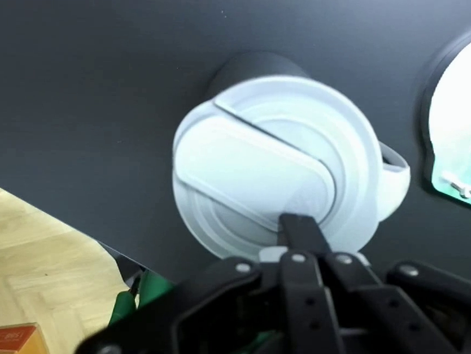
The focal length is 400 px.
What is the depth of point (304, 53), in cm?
37.0
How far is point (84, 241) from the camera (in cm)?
130.9
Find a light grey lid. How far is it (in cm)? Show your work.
Location: (350, 135)
Endpoints: (173, 175), (381, 157)
Span in the image = √((381 - 173)² + (175 - 157)²) = 209 px
Actual span ≈ 8.6 cm
Distance = focal length × actual span / span in the image = 400 × 8.6 / 209 = 16.5 cm
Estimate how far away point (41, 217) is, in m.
1.279
